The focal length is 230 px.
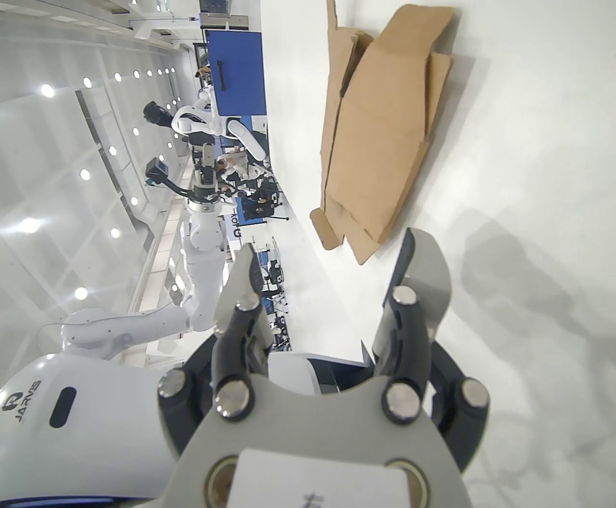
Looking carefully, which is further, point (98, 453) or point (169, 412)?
point (98, 453)

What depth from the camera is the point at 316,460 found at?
0.154ft

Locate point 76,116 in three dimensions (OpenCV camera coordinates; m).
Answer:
(-4.810, -2.583, 4.092)

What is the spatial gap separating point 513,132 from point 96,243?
630.2 centimetres

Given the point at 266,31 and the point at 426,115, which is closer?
the point at 426,115

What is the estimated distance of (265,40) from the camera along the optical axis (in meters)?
0.528

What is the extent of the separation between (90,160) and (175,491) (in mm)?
6703

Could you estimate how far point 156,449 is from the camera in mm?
358

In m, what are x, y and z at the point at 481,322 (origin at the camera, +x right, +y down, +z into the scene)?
(0.087, 0.041, 0.122)

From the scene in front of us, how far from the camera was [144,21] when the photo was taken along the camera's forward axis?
15.571 feet

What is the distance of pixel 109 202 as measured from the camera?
4.841 metres

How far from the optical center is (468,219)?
121 mm

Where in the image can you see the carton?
(380, 130)

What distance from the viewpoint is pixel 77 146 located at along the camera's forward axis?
13.466 ft

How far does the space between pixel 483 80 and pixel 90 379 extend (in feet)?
2.133

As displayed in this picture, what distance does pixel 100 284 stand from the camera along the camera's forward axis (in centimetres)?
438.5

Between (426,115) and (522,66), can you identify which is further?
(426,115)

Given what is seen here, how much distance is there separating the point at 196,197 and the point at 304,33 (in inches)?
15.66
